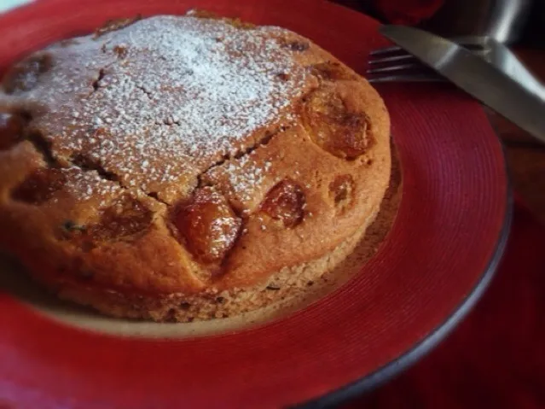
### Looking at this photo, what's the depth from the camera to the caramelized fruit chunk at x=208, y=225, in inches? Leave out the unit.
14.9

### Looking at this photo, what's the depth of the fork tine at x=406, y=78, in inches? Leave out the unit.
19.0

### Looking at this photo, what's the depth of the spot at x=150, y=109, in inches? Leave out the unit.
16.3

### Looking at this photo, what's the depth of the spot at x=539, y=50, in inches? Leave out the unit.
23.1

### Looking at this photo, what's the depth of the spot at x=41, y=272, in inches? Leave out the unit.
15.0

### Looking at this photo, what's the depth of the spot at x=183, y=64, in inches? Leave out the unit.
17.3

